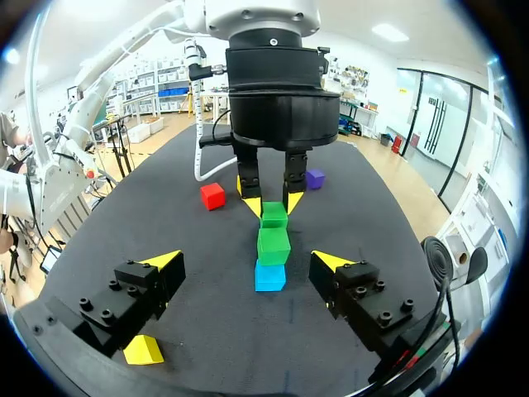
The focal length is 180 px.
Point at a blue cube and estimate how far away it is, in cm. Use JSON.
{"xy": [270, 277], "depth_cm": 16.9}
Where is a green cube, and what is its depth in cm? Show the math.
Location: (273, 240)
Edge pixels: (274, 228), (274, 265)
Apparent size = 265 − 228 = 37 px
Real size ≈ 3.9 cm
Depth = focal length × real size ÷ apparent size = 180 × 3.9 ÷ 37 = 19.0 cm
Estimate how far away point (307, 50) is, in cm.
10.1
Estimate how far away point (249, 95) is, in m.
0.104
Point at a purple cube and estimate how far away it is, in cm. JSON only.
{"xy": [315, 175], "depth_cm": 34.0}
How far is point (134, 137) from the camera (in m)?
2.368
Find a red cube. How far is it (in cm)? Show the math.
Location: (213, 196)
Edge pixels: (210, 184), (216, 207)
Apparent size = √((216 − 210)² + (207 − 184)²) = 24 px
Real size ≈ 4.0 cm
Depth = focal length × real size ÷ apparent size = 180 × 4.0 ÷ 24 = 30.0 cm
